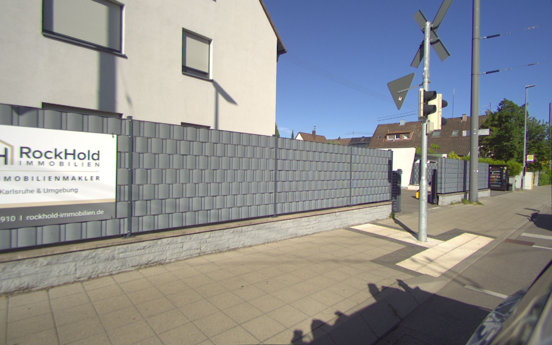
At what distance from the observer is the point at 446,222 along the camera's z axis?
7.90 meters

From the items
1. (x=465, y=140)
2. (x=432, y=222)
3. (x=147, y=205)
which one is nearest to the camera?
(x=147, y=205)

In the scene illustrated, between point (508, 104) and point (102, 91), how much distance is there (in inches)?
1623

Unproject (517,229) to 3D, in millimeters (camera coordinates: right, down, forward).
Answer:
(6481, 1536, 7549)

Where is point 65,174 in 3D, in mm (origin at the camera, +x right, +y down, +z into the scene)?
(-2297, 60, 3173)

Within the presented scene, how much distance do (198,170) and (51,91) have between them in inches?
203

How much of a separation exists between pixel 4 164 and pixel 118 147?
1.05 m

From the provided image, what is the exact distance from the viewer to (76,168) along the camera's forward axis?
10.7ft

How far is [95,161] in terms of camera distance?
11.0 ft

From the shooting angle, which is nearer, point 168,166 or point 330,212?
point 168,166

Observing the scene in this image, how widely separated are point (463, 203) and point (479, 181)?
1.56m

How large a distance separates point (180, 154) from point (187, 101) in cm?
578

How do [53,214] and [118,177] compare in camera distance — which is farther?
[118,177]

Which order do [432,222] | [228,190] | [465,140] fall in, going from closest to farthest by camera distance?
[228,190]
[432,222]
[465,140]

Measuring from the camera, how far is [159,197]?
3877 mm

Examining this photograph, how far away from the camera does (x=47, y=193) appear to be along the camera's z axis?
122 inches

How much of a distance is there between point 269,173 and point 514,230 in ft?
22.7

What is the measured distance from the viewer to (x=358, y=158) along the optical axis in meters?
7.20

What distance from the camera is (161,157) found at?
3.90 m

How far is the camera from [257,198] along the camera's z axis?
503 cm

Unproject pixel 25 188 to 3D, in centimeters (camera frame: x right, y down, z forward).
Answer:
(-255, 19, 296)

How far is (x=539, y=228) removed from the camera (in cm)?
791

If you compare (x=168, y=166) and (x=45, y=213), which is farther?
(x=168, y=166)
